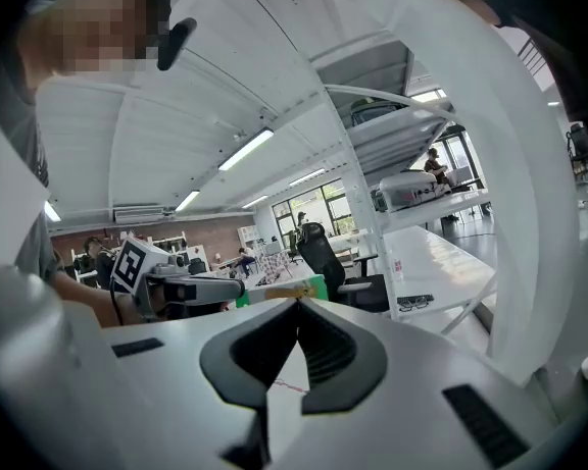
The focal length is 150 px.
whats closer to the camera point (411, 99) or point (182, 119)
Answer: point (411, 99)
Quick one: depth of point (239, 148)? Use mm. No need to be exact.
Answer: 2168
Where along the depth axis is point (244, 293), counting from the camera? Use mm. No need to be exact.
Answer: 200
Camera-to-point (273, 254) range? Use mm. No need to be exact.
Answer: 3700
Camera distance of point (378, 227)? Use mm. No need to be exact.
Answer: 523
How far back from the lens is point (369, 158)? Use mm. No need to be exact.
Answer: 940
